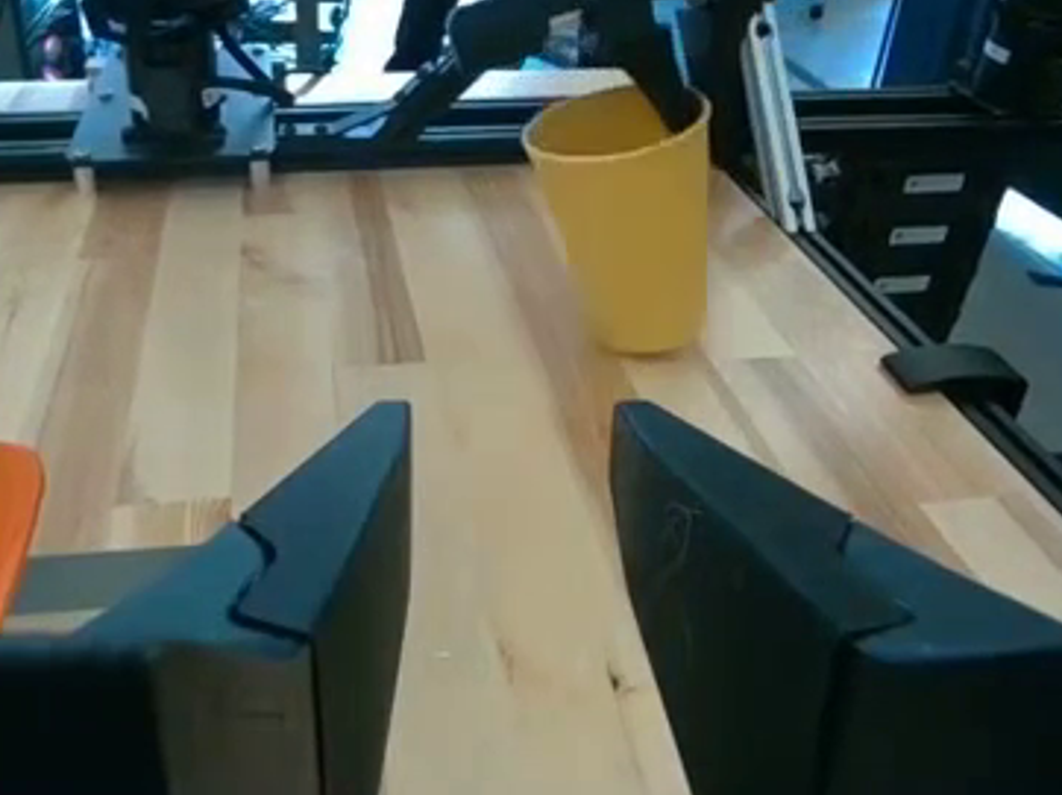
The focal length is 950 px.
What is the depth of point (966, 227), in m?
0.696
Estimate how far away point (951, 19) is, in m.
2.565
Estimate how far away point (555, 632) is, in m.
0.315
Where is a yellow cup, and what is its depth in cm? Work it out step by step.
Position in the image: (629, 215)
Opposite edges: (610, 349), (618, 85)
Apparent size = sqrt((618 - 610)^2 + (349 - 85)^2) = 264 px
Actual size: about 12.2 cm
Depth = focal length * actual size / apparent size = 950 * 12.2 / 264 = 43.9 cm
